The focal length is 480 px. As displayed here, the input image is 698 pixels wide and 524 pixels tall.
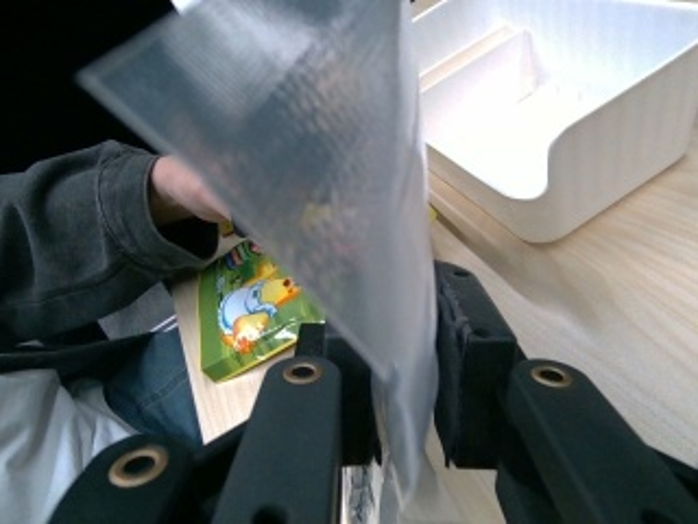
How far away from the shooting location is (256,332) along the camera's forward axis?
1.112 feet

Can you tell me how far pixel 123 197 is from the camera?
1.157 feet

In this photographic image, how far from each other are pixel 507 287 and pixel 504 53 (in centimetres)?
21.6

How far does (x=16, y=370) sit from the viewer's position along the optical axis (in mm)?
460

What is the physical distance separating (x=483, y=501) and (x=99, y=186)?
337mm

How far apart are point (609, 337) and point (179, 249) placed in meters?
0.304

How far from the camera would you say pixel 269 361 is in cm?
33.9

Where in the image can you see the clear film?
(326, 143)

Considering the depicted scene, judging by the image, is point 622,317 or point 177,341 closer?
point 622,317

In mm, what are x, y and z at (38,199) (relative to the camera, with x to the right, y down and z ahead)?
(-248, -50, 376)

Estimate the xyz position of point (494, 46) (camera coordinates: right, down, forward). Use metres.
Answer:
(0.125, -0.185, 0.406)

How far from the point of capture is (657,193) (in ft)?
0.994

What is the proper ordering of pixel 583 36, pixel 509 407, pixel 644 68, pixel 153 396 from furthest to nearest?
pixel 153 396 → pixel 583 36 → pixel 644 68 → pixel 509 407

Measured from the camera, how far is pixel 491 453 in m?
0.078

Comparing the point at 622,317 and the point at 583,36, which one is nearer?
the point at 622,317

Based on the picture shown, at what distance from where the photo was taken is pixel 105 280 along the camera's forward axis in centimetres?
39.8

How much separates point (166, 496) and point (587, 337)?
257 mm

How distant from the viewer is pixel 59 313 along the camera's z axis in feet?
1.378
